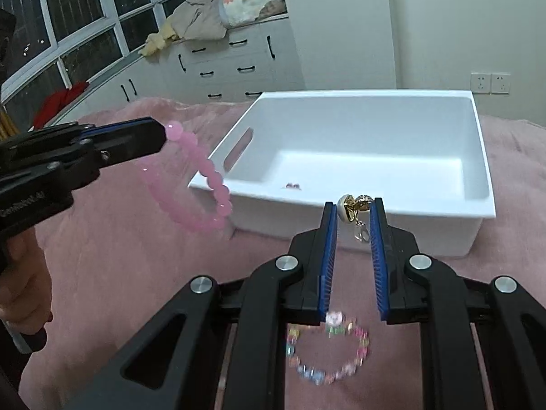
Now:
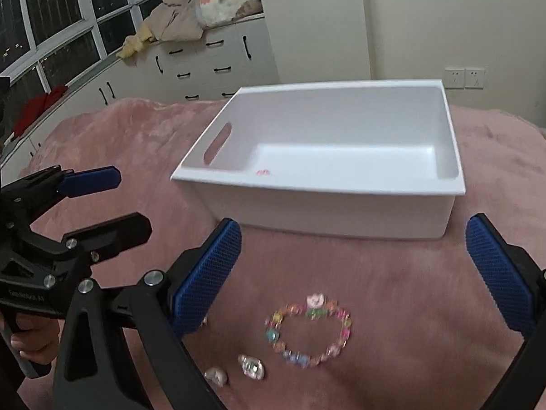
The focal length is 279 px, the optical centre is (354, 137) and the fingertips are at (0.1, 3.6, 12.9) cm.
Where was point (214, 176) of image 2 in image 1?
[233, 187]
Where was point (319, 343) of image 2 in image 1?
[335, 361]
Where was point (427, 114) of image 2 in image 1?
[456, 127]
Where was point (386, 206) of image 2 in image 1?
[411, 226]
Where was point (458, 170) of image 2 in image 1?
[488, 192]
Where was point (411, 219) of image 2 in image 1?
[437, 239]
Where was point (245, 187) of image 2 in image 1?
[264, 200]
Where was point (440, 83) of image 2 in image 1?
[470, 94]
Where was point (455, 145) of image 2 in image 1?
[486, 162]
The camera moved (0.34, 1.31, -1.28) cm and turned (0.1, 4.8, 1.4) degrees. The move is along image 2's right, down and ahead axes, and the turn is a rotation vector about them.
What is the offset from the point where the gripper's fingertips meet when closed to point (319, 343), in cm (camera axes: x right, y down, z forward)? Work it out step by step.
In image 1: (335, 361)
Lens distortion: too large to triangulate
Estimated depth ≈ 19.5 cm
Right of the camera ≈ -3.0 cm
Down from the camera ≈ 18.1 cm
From the fingertips = (right, down, depth) - fingertips = (-3.0, 18.1, 19.5) - (0.1, 3.6, 12.9) = (-3.1, 14.5, 6.6) cm
Between the fingers? no
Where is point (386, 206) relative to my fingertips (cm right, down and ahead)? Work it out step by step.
In image 1: (411, 226)
Lens distortion: too large to triangulate
Estimated depth ≈ 23.8 cm
Right of the camera ≈ 2.8 cm
Down from the camera ≈ 6.1 cm
From the fingertips = (right, down, depth) - fingertips = (2.8, 6.1, 23.8) - (0.1, 3.6, 12.9) = (2.7, 2.5, 10.9) cm
Between the fingers? no
